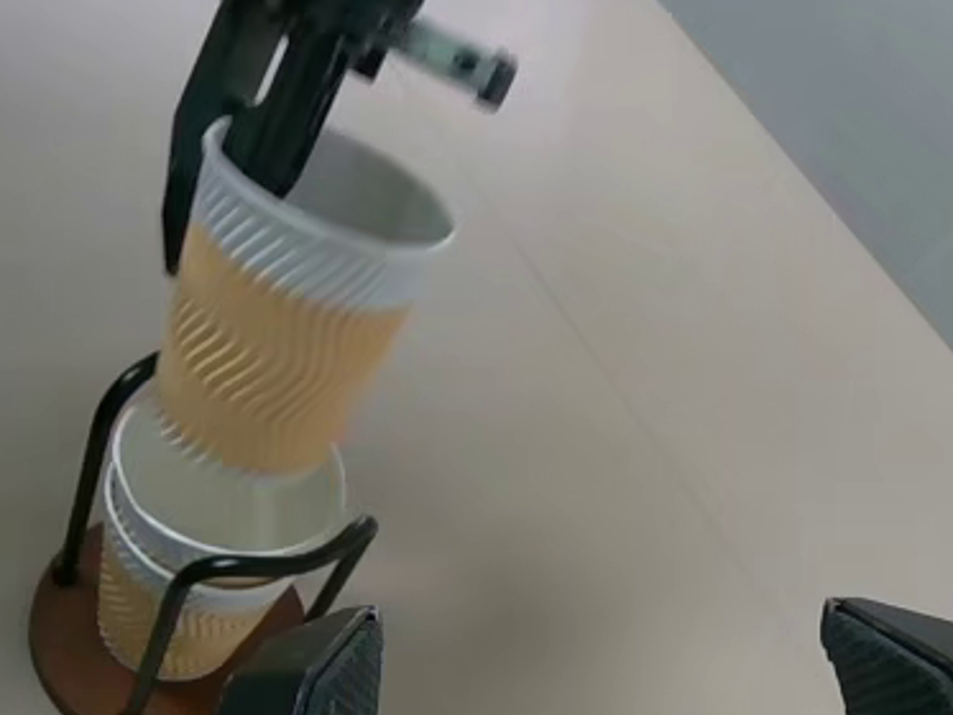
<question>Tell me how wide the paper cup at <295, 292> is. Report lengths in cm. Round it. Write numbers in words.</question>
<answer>six centimetres</answer>
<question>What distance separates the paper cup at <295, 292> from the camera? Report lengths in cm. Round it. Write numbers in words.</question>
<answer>twenty-five centimetres</answer>
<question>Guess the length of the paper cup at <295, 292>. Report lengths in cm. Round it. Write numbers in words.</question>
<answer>ten centimetres</answer>
